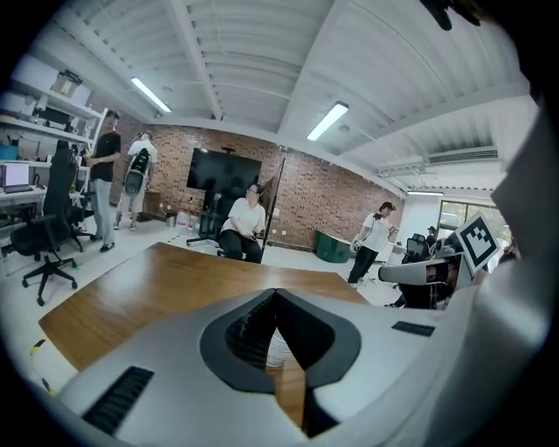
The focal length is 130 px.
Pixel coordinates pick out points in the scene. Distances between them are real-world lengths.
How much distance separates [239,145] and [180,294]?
318.4cm

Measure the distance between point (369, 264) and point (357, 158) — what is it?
9.776 feet

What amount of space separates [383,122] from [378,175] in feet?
7.279

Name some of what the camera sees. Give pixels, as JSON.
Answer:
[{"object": "cup", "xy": [278, 345]}]

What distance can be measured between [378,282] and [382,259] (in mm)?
1826

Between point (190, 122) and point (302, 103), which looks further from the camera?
point (190, 122)

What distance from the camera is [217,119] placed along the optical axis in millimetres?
2543

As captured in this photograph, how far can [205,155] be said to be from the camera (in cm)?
195.8

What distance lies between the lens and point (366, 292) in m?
1.817

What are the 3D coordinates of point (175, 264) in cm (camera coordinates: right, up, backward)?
(-39.7, -17.8, -43.1)

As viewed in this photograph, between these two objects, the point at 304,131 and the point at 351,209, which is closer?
the point at 304,131

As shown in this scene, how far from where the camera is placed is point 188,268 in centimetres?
43.8

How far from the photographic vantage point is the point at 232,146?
2.744m

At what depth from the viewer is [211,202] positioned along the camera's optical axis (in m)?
2.353

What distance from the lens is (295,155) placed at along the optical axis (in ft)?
9.935

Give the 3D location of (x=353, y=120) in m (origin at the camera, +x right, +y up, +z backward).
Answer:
(1.450, 1.845, -1.918)

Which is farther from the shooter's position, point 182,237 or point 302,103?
point 182,237

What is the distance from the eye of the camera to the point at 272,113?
7.862 feet
